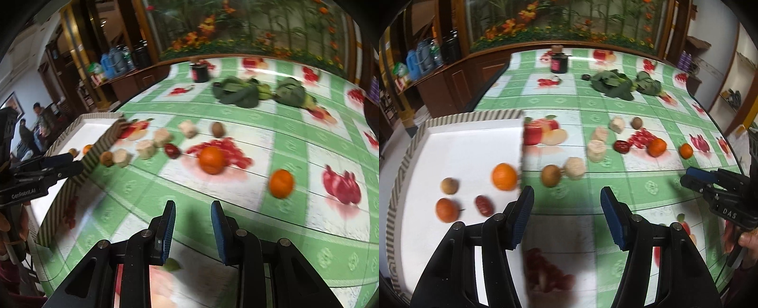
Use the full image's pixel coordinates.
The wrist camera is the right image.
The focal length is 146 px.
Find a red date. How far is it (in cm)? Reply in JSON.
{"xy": [484, 205], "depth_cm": 14.3}
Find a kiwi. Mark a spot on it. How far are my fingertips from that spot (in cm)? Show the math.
Where the fingertips would meet: pixel (566, 193), depth ≈ 13.1 cm
Kiwi: pixel (550, 175), depth ≈ 17.1 cm
Ahead = object depth - fingertip depth = 17.1 - 13.1 = 4.0 cm
Right of the fingertips ≈ -1.8 cm
Down from the fingertips ≈ -1.0 cm
Total distance = sqrt(ahead^2 + right^2 + down^2) = sqrt(4.0^2 + (-1.8)^2 + (-1.0)^2) = 4.5 cm
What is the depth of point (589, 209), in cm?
16.8
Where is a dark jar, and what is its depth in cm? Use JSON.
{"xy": [559, 63], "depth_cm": 37.8}
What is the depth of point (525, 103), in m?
0.298
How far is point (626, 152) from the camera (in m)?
0.219
